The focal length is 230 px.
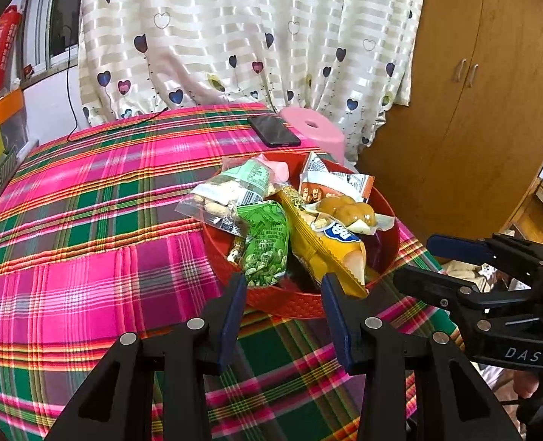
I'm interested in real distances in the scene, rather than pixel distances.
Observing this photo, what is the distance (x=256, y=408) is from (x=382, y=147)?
3.616ft

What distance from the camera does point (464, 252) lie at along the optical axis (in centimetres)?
13.3

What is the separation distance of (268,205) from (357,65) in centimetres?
86.0

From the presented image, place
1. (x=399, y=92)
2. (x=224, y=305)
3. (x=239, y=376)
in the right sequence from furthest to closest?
1. (x=399, y=92)
2. (x=239, y=376)
3. (x=224, y=305)

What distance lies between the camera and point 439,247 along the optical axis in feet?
0.50

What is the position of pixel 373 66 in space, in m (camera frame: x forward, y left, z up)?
(0.689, -0.388, 0.598)

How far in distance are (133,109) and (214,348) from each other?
0.74 m

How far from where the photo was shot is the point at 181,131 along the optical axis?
462 mm

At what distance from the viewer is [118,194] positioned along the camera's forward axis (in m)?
0.29

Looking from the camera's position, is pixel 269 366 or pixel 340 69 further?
pixel 340 69

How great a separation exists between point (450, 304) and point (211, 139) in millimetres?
460

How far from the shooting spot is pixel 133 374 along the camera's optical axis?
50mm

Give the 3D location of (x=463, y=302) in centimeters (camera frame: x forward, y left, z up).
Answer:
(8.0, -9.4, -4.1)

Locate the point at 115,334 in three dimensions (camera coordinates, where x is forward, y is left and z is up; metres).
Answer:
(0.160, 0.145, -0.104)

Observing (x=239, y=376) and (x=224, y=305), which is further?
(x=239, y=376)

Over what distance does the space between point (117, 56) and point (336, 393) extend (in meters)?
0.85

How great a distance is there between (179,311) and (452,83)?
1.03 meters

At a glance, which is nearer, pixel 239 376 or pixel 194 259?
pixel 239 376

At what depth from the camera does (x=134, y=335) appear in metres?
0.07

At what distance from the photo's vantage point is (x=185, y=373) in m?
0.05

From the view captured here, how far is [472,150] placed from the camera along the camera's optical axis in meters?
0.58

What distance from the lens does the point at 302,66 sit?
0.71m

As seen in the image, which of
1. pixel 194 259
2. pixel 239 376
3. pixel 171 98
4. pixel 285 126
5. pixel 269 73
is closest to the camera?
pixel 239 376
